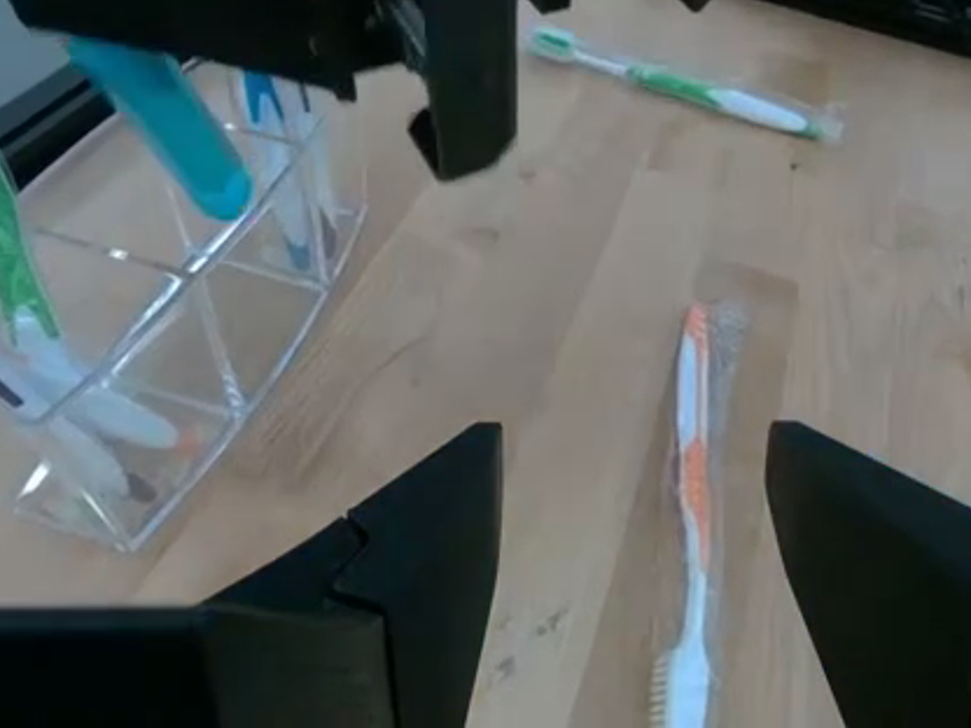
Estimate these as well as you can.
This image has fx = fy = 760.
Give a pixel on the orange toothbrush, and its distance along the optical axis in centimeters. (x=694, y=470), 28.2 centimeters
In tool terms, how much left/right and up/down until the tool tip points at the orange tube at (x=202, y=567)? Orange tube not visible.
